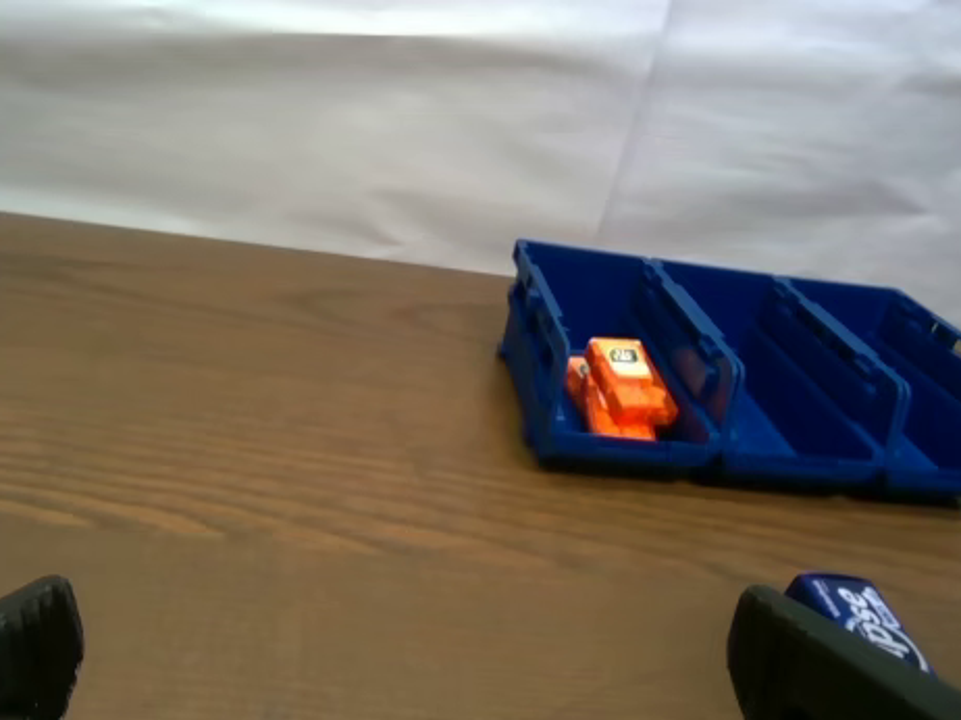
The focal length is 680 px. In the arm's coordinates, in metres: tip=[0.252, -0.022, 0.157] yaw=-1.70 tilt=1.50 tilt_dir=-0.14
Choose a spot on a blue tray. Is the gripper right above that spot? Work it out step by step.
Blue tray: pixel (837, 394)
Spot straight below the gripper: below the picture
Gap right in the picture ≈ 0.274 m
Gap up in the picture ≈ 0.303 m
Picture right, in the arm's axes = (cos(yaw), sin(yaw)) = (cos(-1.70), sin(-1.70)) = (-0.129, -0.992)
Picture up, in the arm's axes = (-sin(yaw), cos(yaw)) = (0.992, -0.129)
Move = gap right · picture right + gap up · picture up = 0.274 · (-0.129, -0.992) + 0.303 · (0.992, -0.129) = (0.265, -0.311) m
Goal = tip + move = (0.252, -0.022) + (0.265, -0.311) = (0.517, -0.333) m
Length of the move = √(0.265² + (-0.311)²) = 0.409 m
Lined up (within 0.02 m)? 0.409 ≥ 0.02, so no
